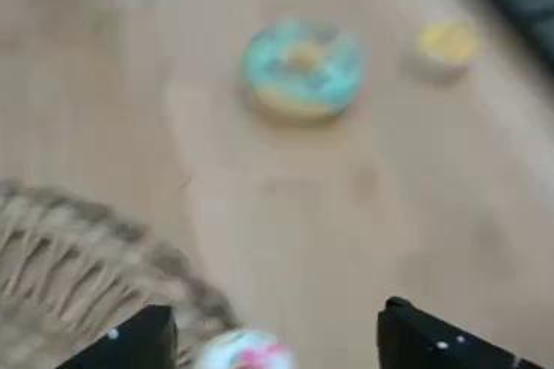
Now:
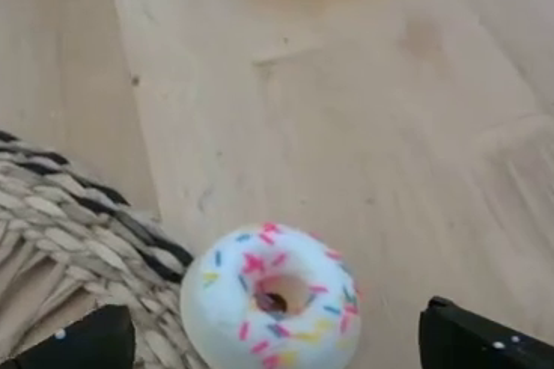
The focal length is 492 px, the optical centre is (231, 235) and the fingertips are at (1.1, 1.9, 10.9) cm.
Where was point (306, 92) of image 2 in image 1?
[294, 209]
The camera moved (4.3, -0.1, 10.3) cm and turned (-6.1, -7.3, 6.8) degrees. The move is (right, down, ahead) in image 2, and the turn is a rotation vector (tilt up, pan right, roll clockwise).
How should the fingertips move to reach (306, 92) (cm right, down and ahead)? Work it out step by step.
Same point in image 1: (294, 209)
Lens distortion: small
Corrected for the turn = (294, 209) rotated by (6.1, 7.3, -6.8) degrees = (353, 143)
Parallax in y = 143 - 92 = 51 px
Pixels from centre = 143 - 235 = -92 px
Depth = (focal length * move down - pixels from centre * move ahead) / parallax = (492 * (-0.1) - (-92) * 10.3) / 51 = (-49.2 - (-947.6)) / 51 = 898.4 / 51 = 17.6 cm
Right of the camera = (x - centre x) * depth / focal length = (306 - 231) * 17.6 / 492 = 2.7 cm
Down from the camera = (y - centre y) * depth / focal length = (92 - 235) * 17.6 / 492 = -5.1 cm
Offset = (right, down, depth) - fingertips = (2.7, -5.1, 17.6) - (1.1, 1.9, 10.9) = (1.6, -7.0, 6.7) cm
Is that point where the fingertips would close? no
